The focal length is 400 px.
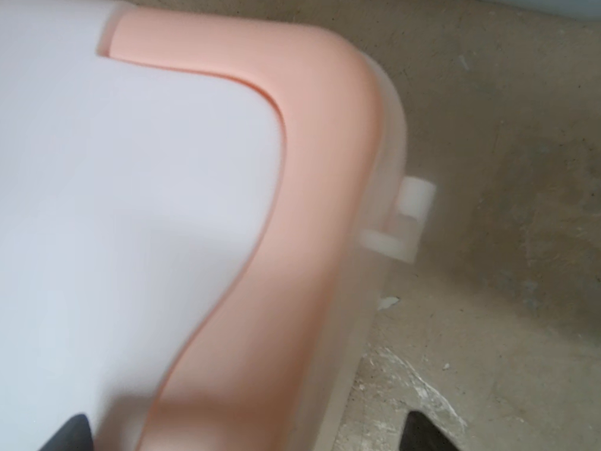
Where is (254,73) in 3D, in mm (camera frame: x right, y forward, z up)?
(-11, 89, 32)

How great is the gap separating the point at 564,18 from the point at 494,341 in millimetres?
155

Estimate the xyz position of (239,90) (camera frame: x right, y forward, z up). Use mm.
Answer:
(-14, 91, 29)

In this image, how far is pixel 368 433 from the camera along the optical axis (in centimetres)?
22.9

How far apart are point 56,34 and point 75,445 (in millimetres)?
105

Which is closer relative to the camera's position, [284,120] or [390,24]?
[284,120]

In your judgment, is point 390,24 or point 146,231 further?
point 390,24

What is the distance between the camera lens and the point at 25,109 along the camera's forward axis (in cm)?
11.1

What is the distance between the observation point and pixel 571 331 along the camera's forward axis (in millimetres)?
208

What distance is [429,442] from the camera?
89 millimetres

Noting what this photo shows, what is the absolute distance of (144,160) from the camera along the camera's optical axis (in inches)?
3.83

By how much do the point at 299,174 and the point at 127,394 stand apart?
0.211 ft

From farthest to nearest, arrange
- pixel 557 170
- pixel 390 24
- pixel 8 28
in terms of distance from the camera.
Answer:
1. pixel 390 24
2. pixel 557 170
3. pixel 8 28

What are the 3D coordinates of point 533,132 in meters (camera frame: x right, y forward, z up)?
(0.114, 0.218, 0.044)

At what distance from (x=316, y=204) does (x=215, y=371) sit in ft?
0.132

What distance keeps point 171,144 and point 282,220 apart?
0.113 ft

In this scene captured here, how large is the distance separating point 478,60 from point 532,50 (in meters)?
0.024

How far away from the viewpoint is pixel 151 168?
9.6cm

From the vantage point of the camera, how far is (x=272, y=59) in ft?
0.291

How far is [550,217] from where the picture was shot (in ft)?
0.702

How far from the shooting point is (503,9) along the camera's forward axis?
226mm

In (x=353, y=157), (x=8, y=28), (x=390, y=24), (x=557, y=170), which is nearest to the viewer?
(x=353, y=157)

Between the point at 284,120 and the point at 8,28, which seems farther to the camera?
the point at 8,28
